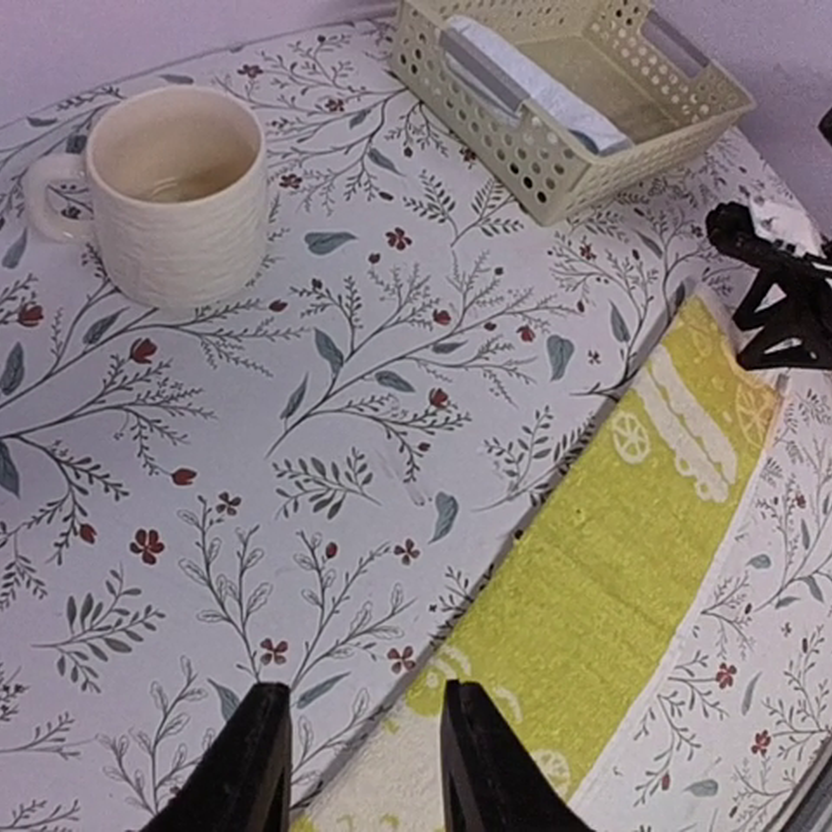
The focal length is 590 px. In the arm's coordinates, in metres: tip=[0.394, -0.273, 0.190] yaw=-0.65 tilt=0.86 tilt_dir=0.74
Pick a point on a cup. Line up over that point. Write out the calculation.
Cup: pixel (172, 165)
Where the gripper would land: (287, 665)
Offset right in the image ≈ -0.084 m
Offset up in the image ≈ 0.261 m
Image right, in the arm's axes = (cos(yaw), sin(yaw)) = (cos(-0.65), sin(-0.65)) = (0.796, -0.605)
Image up, in the arm's axes = (-sin(yaw), cos(yaw)) = (0.605, 0.796)
Move = offset right × image right + offset up × image up = -0.084 × (0.796, -0.605) + 0.261 × (0.605, 0.796) = (0.091, 0.259) m
Target = tip + move = (0.394, -0.273) + (0.091, 0.259) = (0.485, -0.014) m
Length of the move = √(0.091² + 0.259²) = 0.275 m
Lined up before the move (within 0.02 m)? 0.275 ≥ 0.02, so no
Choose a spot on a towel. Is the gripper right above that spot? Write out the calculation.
Towel: pixel (572, 624)
Where the gripper would land: (287, 665)
Offset right in the image ≈ 0.150 m
Offset up in the image ≈ 0.016 m
Image right, in the arm's axes = (cos(yaw), sin(yaw)) = (cos(-0.65), sin(-0.65)) = (0.796, -0.605)
Image up, in the arm's axes = (-sin(yaw), cos(yaw)) = (0.605, 0.796)
Move = offset right × image right + offset up × image up = 0.150 × (0.796, -0.605) + 0.016 × (0.605, 0.796) = (0.129, -0.078) m
Target = tip + move = (0.394, -0.273) + (0.129, -0.078) = (0.523, -0.351) m
Length of the move = √(0.129² + (-0.078)²) = 0.151 m
Lined up (within 0.02 m)? 0.151 ≥ 0.02, so no
